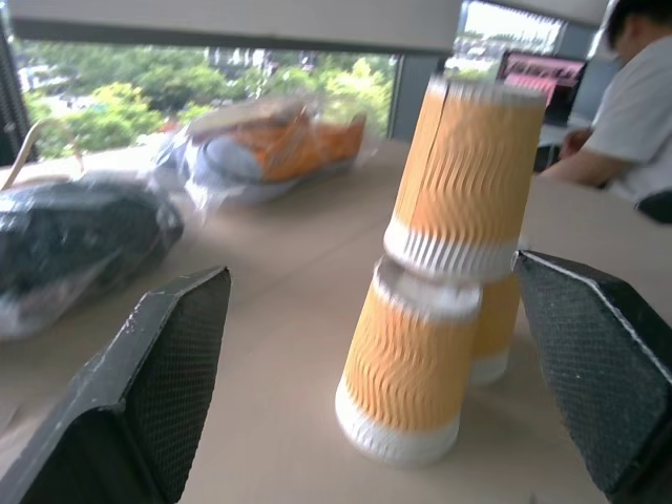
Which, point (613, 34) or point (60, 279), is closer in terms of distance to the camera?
point (60, 279)

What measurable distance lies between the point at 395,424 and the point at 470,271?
3.25 inches

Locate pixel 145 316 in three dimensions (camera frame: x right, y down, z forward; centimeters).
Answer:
(-3.2, 1.1, 7.0)

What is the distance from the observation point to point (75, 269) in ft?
0.836

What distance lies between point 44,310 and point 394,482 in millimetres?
219

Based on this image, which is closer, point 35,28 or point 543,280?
point 543,280

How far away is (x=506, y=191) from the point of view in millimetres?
173

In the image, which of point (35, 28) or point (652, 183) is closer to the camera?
point (35, 28)

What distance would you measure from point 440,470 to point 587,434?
149 mm

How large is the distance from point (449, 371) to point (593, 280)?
0.126 m

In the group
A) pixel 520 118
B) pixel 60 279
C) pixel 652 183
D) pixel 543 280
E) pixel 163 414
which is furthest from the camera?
pixel 652 183

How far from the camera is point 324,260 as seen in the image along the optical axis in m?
0.379

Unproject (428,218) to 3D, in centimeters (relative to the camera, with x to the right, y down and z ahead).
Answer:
(4.1, -1.5, 18.1)

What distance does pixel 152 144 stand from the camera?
58.2 centimetres

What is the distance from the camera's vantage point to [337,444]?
210 mm

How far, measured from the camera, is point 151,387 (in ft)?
0.204

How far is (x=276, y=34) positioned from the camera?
88.7 cm

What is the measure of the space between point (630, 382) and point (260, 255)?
0.334 meters

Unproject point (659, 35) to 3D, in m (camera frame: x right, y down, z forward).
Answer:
(0.749, -0.506, 0.945)

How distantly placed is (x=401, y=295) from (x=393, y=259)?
0.091 feet

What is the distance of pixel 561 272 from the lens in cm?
8.3

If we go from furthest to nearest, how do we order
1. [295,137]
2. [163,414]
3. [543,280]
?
[295,137]
[543,280]
[163,414]

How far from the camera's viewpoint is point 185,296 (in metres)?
0.076
